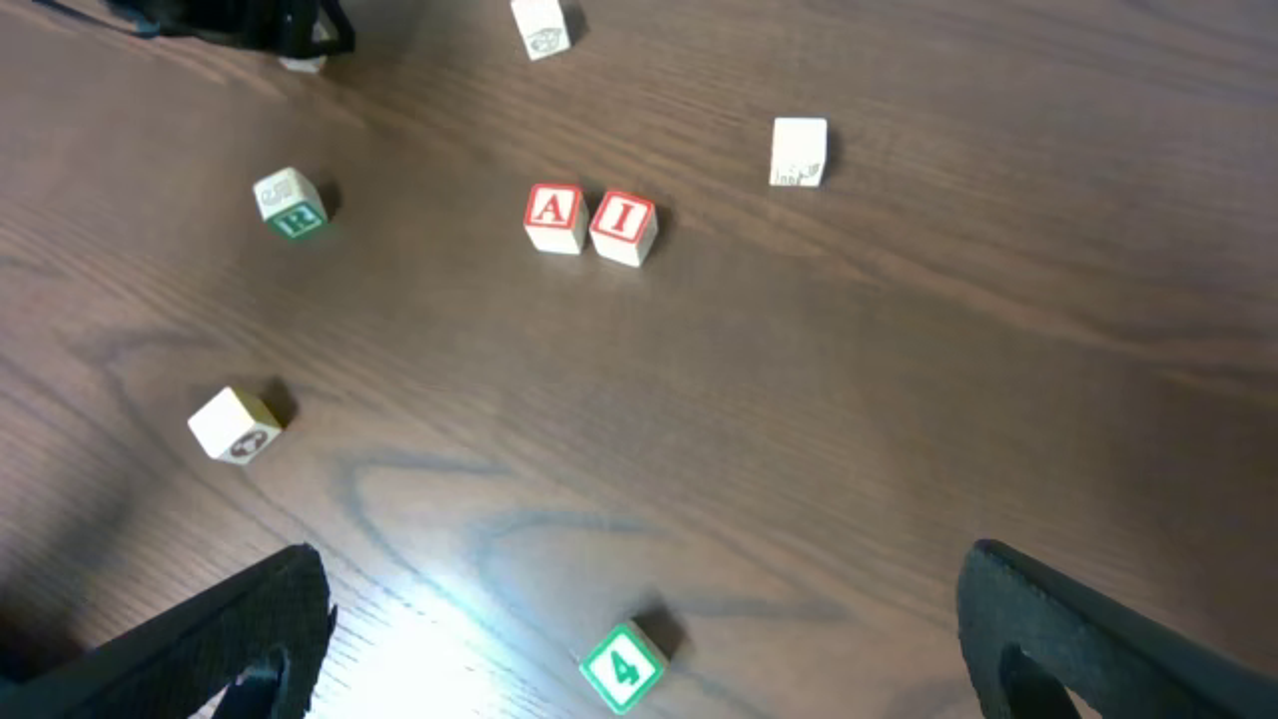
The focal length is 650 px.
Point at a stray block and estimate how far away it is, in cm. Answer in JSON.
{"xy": [801, 132], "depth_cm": 38.2}
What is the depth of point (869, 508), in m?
0.340
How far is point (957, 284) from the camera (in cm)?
37.3
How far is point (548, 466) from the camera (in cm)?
36.8
